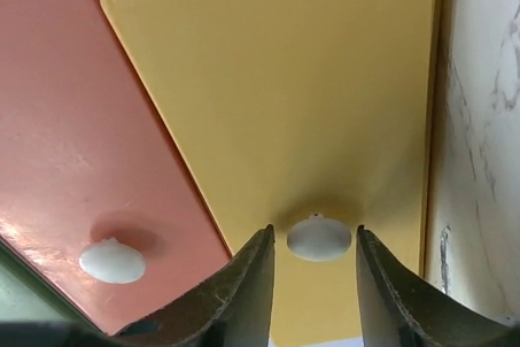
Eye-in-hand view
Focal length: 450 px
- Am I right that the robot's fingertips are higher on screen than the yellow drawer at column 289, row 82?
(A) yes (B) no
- B
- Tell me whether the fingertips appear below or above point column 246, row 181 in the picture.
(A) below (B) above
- A
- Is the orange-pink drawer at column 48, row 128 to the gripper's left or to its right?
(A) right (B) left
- B
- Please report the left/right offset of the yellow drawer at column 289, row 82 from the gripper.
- 6 mm left.
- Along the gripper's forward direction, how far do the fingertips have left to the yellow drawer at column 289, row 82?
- 6 mm.
